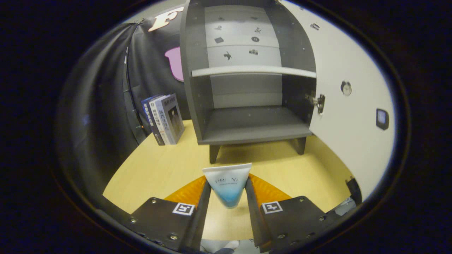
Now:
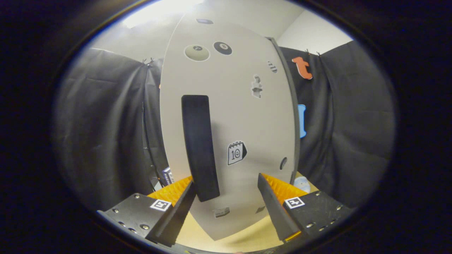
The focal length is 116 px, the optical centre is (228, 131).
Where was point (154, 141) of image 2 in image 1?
[136, 80]
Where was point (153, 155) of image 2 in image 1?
[134, 96]
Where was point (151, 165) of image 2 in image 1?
[132, 111]
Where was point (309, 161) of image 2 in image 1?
hidden
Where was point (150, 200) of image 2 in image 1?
on the gripper
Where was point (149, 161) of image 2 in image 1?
[130, 106]
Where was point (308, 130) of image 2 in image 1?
hidden
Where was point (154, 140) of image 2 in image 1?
[136, 78]
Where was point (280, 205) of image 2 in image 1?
on the gripper
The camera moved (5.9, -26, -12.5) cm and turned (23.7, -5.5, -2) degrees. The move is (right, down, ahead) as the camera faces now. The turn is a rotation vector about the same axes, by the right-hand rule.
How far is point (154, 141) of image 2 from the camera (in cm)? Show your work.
Same point in image 1: (136, 80)
Lens distortion: too large to triangulate
Depth ≈ 81.8 cm
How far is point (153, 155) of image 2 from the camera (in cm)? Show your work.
Same point in image 1: (134, 96)
Lens distortion: too large to triangulate
Depth ≈ 82.1 cm
